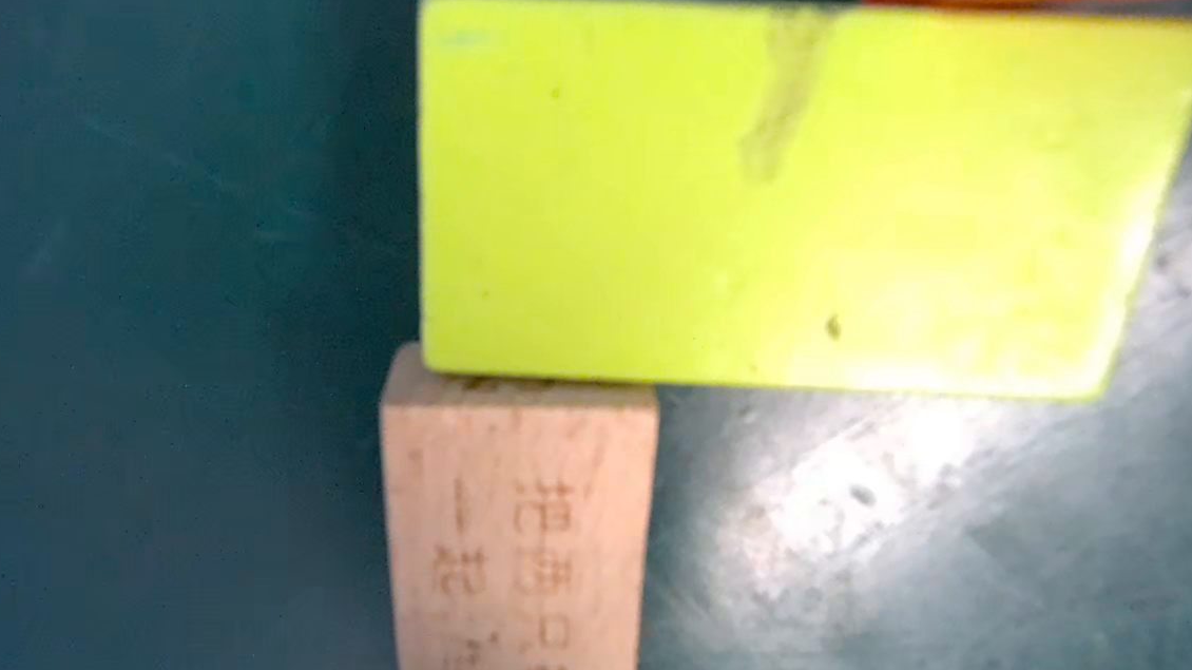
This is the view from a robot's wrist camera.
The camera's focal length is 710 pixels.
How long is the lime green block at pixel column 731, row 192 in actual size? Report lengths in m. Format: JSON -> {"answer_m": 0.06}
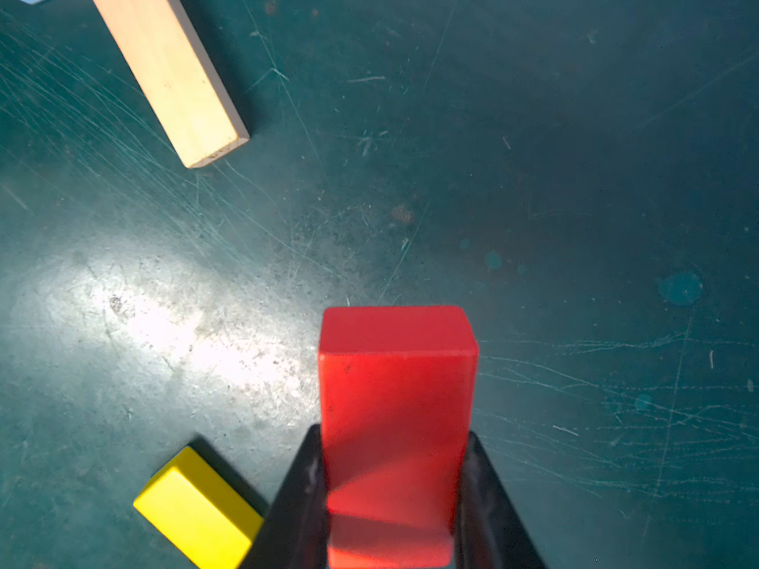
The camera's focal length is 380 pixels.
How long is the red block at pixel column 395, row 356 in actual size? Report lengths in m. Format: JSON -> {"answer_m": 0.06}
